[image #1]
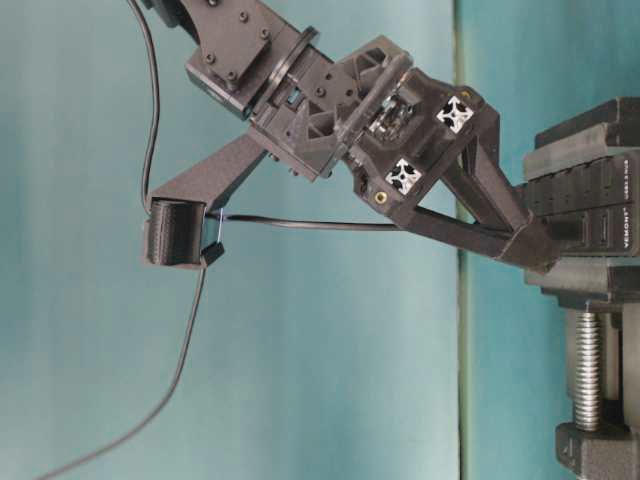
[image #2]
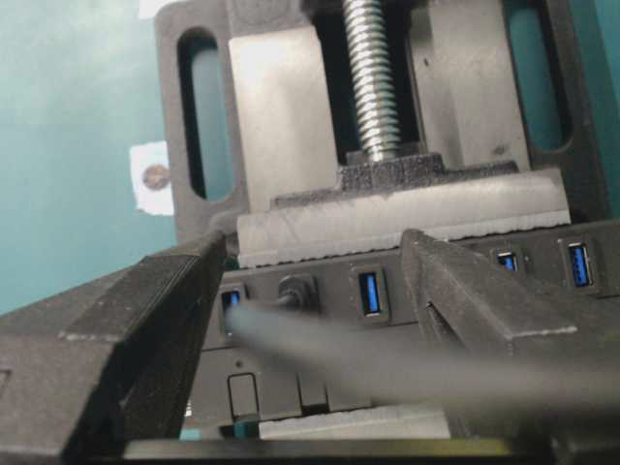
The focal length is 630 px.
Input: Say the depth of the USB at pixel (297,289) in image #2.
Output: 18.7 centimetres
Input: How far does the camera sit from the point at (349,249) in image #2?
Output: 19.1 centimetres
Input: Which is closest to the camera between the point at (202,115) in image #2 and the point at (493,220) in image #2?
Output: the point at (493,220) in image #2
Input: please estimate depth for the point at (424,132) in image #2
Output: 21.9 centimetres
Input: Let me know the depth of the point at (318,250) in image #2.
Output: 19.1 centimetres
